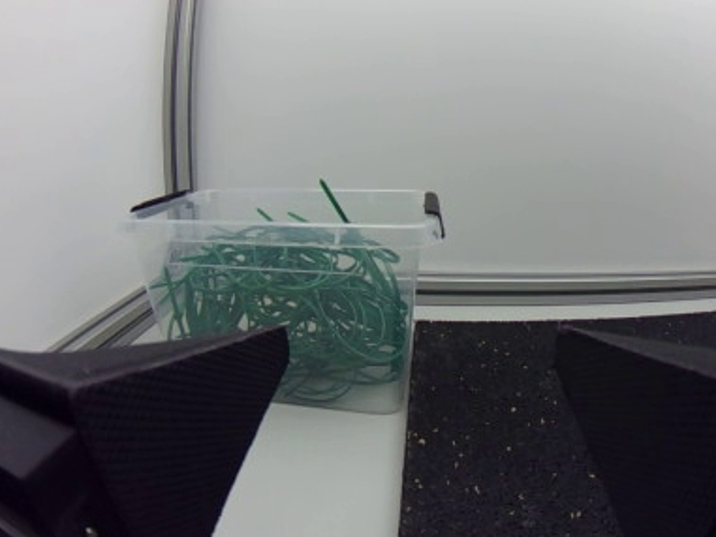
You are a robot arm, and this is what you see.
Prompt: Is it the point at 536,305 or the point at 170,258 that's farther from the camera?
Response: the point at 536,305

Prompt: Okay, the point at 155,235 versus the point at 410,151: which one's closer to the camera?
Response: the point at 155,235

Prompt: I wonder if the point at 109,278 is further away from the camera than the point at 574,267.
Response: no

